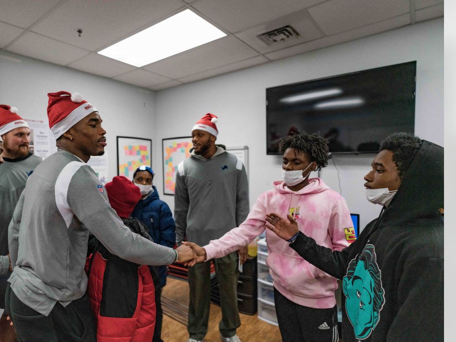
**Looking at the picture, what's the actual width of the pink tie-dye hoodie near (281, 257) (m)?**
It's about 0.61 m across.

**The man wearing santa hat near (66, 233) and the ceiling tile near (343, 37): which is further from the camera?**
The ceiling tile is more distant.

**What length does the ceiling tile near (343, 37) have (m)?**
1.19 m.

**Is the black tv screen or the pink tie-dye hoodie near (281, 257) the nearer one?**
I'd say the pink tie-dye hoodie.

